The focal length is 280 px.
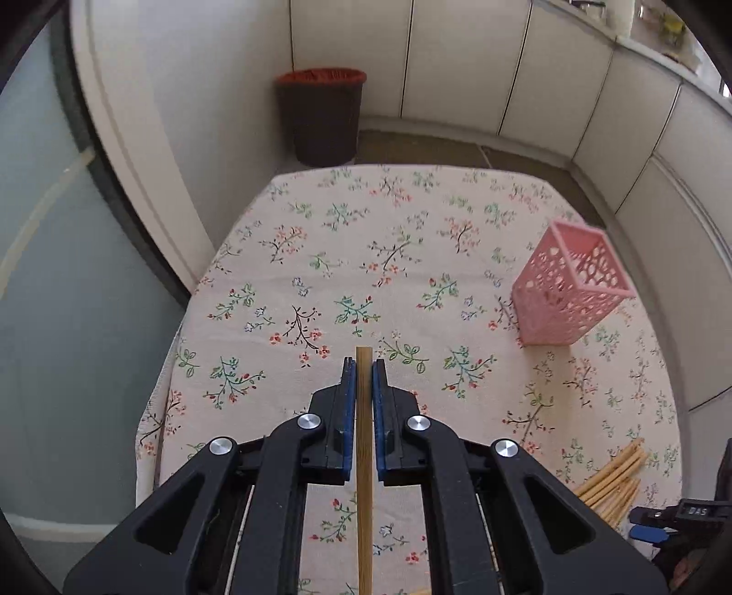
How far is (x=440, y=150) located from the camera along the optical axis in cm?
93.4

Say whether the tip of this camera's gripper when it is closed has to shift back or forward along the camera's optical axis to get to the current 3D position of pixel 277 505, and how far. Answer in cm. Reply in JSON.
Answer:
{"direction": "back", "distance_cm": 8.6}

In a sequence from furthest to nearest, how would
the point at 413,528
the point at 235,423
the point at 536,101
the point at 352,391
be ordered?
the point at 536,101 → the point at 235,423 → the point at 413,528 → the point at 352,391

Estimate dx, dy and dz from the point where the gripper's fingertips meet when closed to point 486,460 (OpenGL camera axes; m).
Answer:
(0.034, -0.010, 0.066)

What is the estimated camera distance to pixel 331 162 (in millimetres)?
841

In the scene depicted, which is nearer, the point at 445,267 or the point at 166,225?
the point at 166,225

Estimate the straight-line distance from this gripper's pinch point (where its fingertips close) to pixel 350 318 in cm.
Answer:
13.7

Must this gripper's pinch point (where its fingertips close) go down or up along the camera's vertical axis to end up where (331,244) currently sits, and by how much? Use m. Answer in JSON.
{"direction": "up", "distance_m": 0.097}

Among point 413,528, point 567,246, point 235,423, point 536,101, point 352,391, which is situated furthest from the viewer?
point 536,101

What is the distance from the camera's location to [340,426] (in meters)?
0.078

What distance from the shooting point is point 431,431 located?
0.071 metres

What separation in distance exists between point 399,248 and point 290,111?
2.290ft

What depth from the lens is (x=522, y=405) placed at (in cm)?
22.3

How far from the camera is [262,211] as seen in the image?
0.343 m

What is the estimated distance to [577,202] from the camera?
0.860 m

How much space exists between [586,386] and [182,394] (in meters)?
0.413

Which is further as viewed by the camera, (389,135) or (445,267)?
(389,135)

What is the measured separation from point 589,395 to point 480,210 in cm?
27.4

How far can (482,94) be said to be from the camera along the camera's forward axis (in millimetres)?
781

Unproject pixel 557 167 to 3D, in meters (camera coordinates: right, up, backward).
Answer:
(0.899, 0.622, -0.997)

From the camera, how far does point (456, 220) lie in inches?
13.37

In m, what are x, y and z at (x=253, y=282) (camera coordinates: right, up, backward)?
(-0.120, 0.019, -0.285)

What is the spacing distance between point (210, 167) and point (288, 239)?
0.300 metres

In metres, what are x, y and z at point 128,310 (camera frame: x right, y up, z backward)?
(-0.209, -0.009, -0.184)

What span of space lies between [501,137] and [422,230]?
38.77 inches

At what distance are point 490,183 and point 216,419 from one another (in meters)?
0.460

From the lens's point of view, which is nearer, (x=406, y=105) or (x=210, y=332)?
(x=210, y=332)
